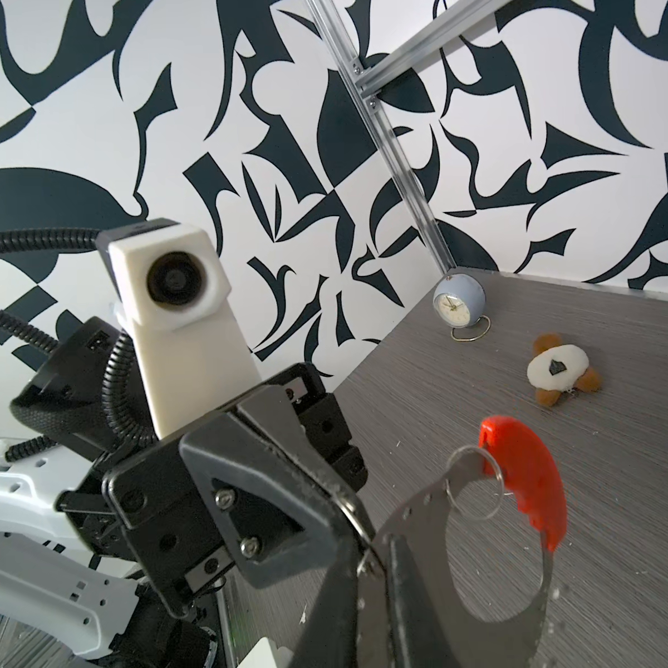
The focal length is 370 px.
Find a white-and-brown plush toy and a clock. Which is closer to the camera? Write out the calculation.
White-and-brown plush toy: at (562, 372), depth ~ 48.1 cm
Clock: at (458, 300), depth ~ 63.1 cm
Compare the depths: 48.1 < 63.1
Closer to the camera: white-and-brown plush toy
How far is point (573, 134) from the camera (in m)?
0.504
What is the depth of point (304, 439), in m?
0.137
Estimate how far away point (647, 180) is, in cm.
47.0
